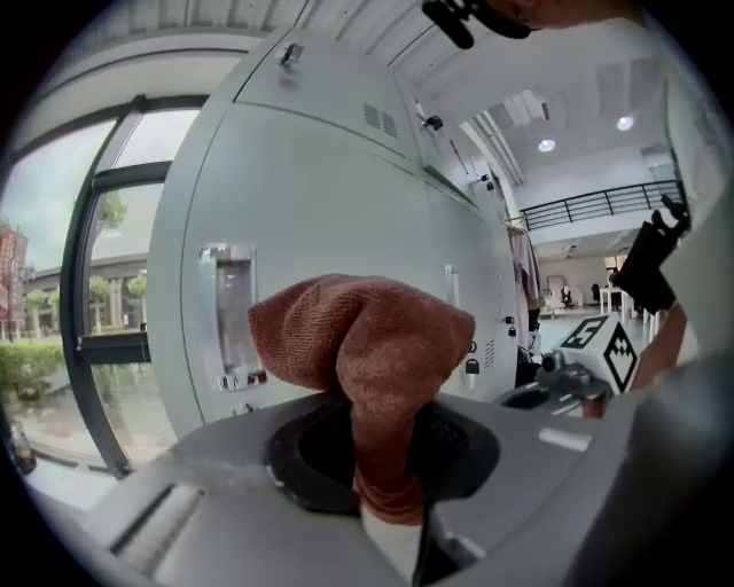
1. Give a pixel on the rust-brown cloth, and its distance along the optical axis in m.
<360, 343>, 0.066 metres
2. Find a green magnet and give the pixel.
Not visible
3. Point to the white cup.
White cup not found
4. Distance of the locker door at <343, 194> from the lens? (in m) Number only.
0.156
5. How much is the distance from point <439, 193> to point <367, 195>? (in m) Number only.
0.171
